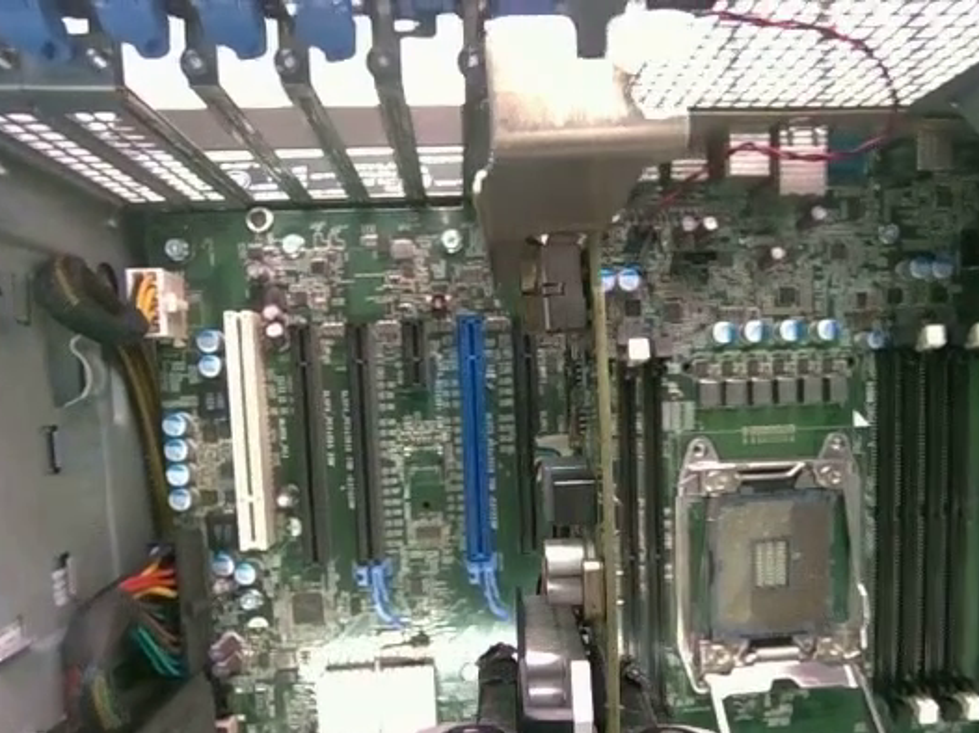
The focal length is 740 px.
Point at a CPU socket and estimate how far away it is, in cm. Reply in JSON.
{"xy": [769, 540], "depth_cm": 29.1}
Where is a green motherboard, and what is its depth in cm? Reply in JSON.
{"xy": [769, 311], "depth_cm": 28.4}
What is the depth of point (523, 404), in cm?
27.5
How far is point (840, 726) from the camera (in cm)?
30.1
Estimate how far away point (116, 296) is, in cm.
23.4
